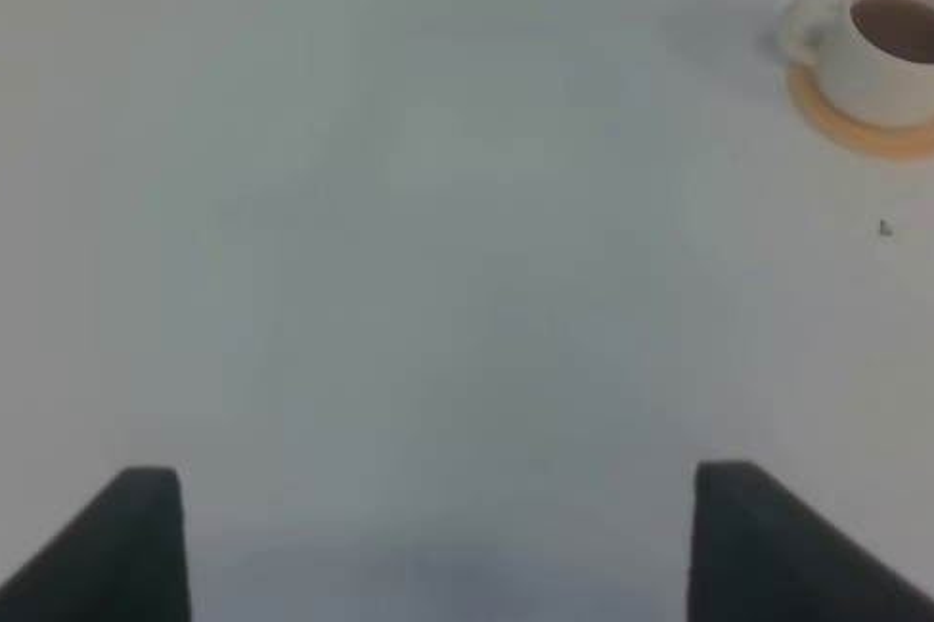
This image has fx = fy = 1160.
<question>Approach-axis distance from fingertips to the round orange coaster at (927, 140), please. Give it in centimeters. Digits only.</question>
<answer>34.9</answer>
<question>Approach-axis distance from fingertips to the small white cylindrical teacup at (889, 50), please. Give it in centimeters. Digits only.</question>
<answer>36.2</answer>
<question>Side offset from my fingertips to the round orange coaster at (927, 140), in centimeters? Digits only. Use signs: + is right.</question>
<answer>20.8</answer>
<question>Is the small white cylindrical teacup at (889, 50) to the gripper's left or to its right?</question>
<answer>right</answer>
